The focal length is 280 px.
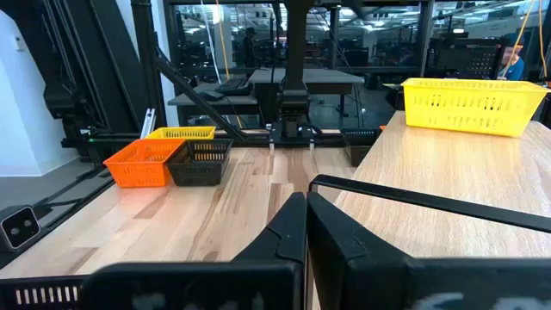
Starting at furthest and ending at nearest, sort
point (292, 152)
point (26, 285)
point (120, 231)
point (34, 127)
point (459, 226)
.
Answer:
point (34, 127), point (292, 152), point (120, 231), point (26, 285), point (459, 226)

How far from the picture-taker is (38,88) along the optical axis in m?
2.628

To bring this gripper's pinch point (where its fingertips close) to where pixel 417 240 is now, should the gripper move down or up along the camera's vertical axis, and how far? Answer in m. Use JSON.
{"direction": "down", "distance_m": 0.032}

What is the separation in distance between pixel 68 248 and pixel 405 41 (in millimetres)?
3987

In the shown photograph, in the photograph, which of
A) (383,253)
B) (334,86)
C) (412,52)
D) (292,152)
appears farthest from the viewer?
(412,52)

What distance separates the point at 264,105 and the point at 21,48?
274.0 cm

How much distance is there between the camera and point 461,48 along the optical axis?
7.183 feet

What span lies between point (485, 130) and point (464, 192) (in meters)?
0.207

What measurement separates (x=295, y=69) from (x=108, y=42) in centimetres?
283.4

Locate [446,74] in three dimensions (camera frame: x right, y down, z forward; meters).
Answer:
(1.359, -0.664, 2.265)

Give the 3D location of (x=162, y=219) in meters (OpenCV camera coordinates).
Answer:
(-0.187, 0.101, 0.439)

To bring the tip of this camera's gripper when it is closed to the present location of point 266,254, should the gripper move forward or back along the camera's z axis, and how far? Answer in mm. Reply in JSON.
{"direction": "back", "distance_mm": 50}

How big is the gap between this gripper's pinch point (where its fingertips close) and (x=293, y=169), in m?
0.517

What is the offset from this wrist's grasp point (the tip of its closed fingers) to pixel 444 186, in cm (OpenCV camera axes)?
(12.1, 0.6, 11.3)

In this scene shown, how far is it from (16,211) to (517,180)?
0.558 metres

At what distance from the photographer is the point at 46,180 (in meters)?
2.611

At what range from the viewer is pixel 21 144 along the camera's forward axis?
2.593 meters

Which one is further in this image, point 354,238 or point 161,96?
point 161,96

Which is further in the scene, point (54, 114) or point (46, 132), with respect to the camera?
point (46, 132)

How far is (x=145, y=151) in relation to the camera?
0.634 meters

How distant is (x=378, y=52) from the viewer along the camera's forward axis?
358.4 cm

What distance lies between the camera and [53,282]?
10.06 inches

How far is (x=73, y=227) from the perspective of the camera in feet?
1.362

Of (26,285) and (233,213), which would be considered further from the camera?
(233,213)

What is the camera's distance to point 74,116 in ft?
2.490

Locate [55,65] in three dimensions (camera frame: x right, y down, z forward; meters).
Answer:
(-0.601, -0.241, 0.734)

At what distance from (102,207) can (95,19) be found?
2934 millimetres
